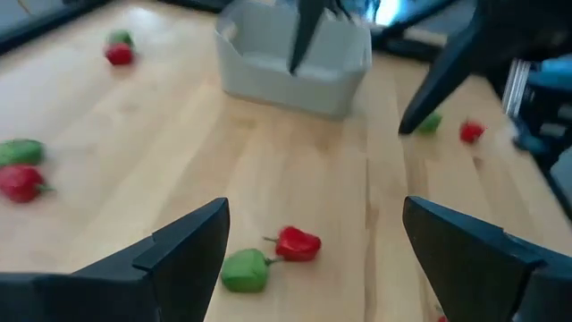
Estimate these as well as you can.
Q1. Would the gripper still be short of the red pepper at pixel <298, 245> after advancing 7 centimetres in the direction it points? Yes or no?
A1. yes

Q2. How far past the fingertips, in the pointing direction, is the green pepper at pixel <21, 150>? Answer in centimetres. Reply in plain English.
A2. Moving straight along its axis, the tool tip reaches the level of the green pepper at pixel <21, 150> after 14.7 centimetres.

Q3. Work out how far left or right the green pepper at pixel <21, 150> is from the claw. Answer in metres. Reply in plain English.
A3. In the left-right direction, the green pepper at pixel <21, 150> is displaced from the claw by 0.249 metres to the left.

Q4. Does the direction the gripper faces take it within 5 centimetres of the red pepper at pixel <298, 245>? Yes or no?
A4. no

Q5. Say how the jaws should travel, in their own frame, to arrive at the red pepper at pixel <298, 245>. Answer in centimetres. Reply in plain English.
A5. The fingertips will meet the red pepper at pixel <298, 245> after a gripper-frame move of 0.2 centimetres to the left, 8.4 centimetres down and 9.8 centimetres forward.

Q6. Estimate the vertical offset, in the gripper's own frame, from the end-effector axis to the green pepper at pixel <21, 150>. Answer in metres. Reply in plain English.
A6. The TCP, moving up or down in gripper coordinates to center on the green pepper at pixel <21, 150>, needs to go 0.020 metres down.

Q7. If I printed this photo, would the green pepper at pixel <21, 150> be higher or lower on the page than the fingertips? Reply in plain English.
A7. In the photo, the green pepper at pixel <21, 150> appears higher than the fingertips.

